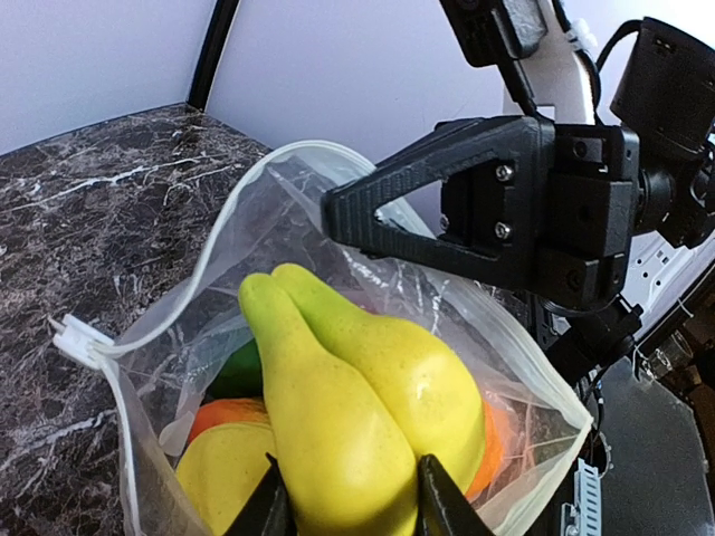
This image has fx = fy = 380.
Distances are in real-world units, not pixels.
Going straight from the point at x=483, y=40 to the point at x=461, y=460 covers 5.9 in.
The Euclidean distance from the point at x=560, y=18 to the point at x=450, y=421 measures 5.8 in.
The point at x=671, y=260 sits 12.6 in from the camera.
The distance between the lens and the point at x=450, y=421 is 3.7 in.
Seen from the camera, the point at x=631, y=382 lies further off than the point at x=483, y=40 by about 16.2 in.
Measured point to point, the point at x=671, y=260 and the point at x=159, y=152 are 26.0 in apart.
